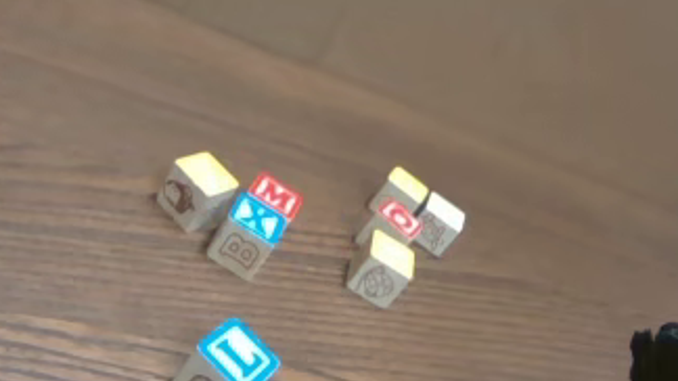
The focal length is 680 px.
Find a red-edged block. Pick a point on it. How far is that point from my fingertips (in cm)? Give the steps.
Where the fingertips would meet: pixel (269, 359), depth ≈ 9.5 cm
Red-edged block: pixel (270, 191), depth ≈ 40.4 cm
Forward = object depth - fingertip depth = 40.4 - 9.5 = 30.9 cm
Right of the fingertips ≈ -0.2 cm
Down from the fingertips ≈ 0.9 cm
Distance = √(forward² + right² + down²) = √(30.9² + (-0.2)² + 0.9²) = 30.9 cm
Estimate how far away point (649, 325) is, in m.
0.600
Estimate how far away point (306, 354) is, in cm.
35.5
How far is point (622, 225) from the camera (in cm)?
78.1
